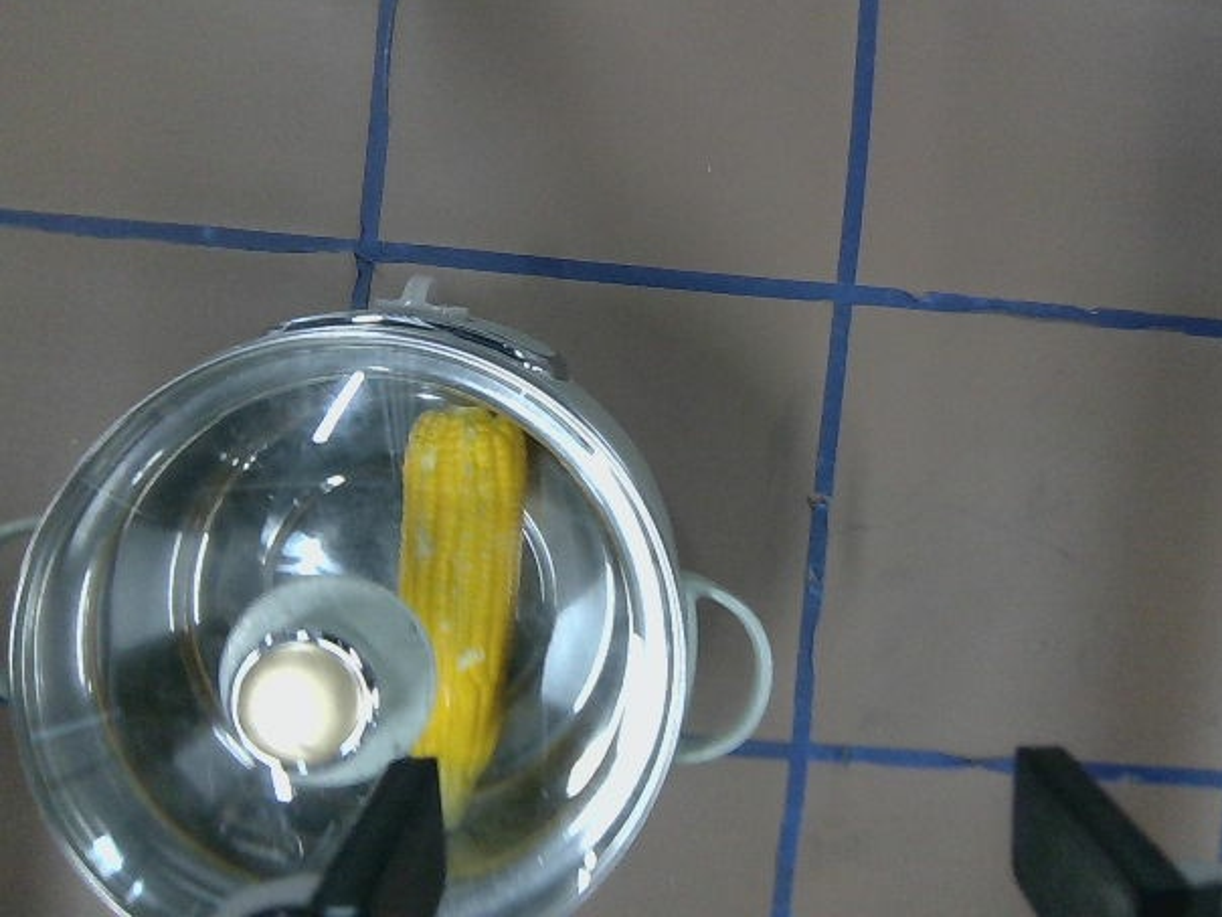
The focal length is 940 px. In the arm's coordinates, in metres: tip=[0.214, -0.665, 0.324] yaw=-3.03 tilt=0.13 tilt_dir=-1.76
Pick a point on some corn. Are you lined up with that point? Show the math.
Corn: pixel (466, 456)
Spot straight below the gripper: (668, 601)
Gap right in the image ≈ -0.079 m
Gap up in the image ≈ 0.055 m
Image right, in the arm's axes = (cos(yaw), sin(yaw)) = (cos(-3.03), sin(-3.03)) = (-0.994, -0.111)
Image up, in the arm's axes = (-sin(yaw), cos(yaw)) = (0.111, -0.994)
Move = gap right · image right + gap up · image up = -0.079 · (-0.994, -0.111) + 0.055 · (0.111, -0.994) = (0.085, -0.046) m
Target = tip + move = (0.214, -0.665) + (0.085, -0.046) = (0.299, -0.711) m
Length of the move = √(0.085² + (-0.046)²) = 0.097 m
Lined up (within 0.02 m)? 0.097 ≥ 0.02, so no
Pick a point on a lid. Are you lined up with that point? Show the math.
Lid: pixel (213, 567)
Spot straight below the gripper: (668, 601)
Gap right in the image ≈ -0.198 m
Gap up in the image ≈ 0.008 m
Image right, in the arm's axes = (cos(yaw), sin(yaw)) = (cos(-3.03), sin(-3.03)) = (-0.994, -0.111)
Image up, in the arm's axes = (-sin(yaw), cos(yaw)) = (0.111, -0.994)
Move = gap right · image right + gap up · image up = -0.198 · (-0.994, -0.111) + 0.008 · (0.111, -0.994) = (0.198, 0.014) m
Target = tip + move = (0.214, -0.665) + (0.198, 0.014) = (0.412, -0.651) m
Length of the move = √(0.198² + 0.014²) = 0.198 m
Lined up (within 0.02 m)? 0.198 ≥ 0.02, so no
